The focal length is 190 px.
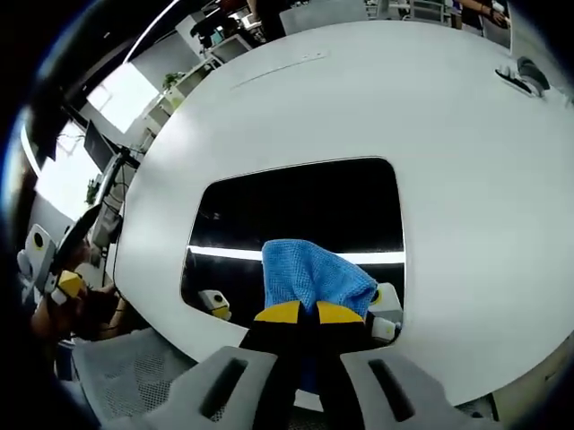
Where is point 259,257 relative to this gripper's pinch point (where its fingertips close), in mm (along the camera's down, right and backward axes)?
(-21, -45, -36)

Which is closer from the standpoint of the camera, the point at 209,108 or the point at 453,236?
the point at 453,236

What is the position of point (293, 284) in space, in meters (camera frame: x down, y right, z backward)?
(0.040, -0.002, -0.110)

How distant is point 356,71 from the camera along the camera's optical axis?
24.9 centimetres

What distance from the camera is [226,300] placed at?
6.25 inches

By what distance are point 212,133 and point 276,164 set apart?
0.716 feet

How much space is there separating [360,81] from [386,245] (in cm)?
26.0

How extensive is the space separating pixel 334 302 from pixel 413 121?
206 millimetres

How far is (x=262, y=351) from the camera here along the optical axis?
0.199 ft

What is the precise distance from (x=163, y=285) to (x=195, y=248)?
91 mm

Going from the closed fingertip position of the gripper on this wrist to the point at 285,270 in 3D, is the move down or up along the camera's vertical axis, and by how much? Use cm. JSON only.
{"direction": "up", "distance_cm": 2.3}

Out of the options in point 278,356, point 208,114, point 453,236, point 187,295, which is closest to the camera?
point 278,356

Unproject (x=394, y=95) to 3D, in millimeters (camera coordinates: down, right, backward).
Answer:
(-169, 133, -193)

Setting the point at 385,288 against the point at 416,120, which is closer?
the point at 385,288

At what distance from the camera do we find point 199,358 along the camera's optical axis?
14.5cm

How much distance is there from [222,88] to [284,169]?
1.749 feet

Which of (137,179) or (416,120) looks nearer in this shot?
(416,120)

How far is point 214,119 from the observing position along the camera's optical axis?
35.8 centimetres

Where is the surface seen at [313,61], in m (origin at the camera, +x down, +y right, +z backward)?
(-0.372, 0.039, -0.331)

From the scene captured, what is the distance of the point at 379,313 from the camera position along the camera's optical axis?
109 mm

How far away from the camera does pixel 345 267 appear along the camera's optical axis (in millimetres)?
106

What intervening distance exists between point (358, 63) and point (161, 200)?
0.475 m

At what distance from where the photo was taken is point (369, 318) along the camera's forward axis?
11.0 cm

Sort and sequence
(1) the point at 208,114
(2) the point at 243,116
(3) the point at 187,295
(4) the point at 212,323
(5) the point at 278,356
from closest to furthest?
(5) the point at 278,356 < (4) the point at 212,323 < (3) the point at 187,295 < (2) the point at 243,116 < (1) the point at 208,114

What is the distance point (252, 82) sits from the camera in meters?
0.388

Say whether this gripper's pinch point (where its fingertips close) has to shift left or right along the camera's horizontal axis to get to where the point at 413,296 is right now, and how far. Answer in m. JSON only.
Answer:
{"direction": "right", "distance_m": 0.072}

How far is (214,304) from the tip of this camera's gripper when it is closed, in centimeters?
10.4
